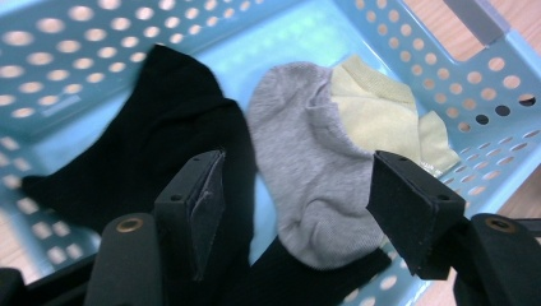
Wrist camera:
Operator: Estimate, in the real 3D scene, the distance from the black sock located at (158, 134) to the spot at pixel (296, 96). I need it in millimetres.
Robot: ~101 millimeters
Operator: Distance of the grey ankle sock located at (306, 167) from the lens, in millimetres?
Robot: ~194 millimeters
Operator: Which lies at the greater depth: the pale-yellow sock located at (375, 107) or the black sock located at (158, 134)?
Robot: the pale-yellow sock
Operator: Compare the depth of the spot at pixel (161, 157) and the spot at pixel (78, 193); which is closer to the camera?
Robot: the spot at pixel (78, 193)
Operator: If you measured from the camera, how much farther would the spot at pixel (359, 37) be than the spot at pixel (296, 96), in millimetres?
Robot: ~42 millimeters
